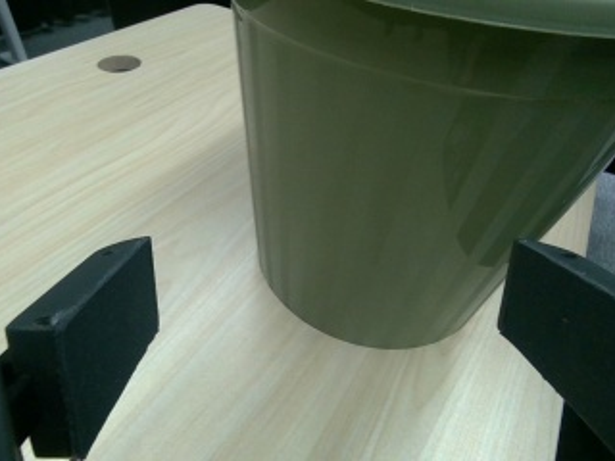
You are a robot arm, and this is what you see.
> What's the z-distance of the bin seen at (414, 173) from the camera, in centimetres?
About 14.6 centimetres from the camera.
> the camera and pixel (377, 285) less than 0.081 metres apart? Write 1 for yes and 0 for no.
0
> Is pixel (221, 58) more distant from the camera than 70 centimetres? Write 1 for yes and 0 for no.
0
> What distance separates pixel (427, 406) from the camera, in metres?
Approximately 0.228 metres.
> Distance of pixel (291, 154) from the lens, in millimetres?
166 millimetres from the camera.
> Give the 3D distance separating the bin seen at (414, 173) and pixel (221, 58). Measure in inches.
Around 17.6 inches.
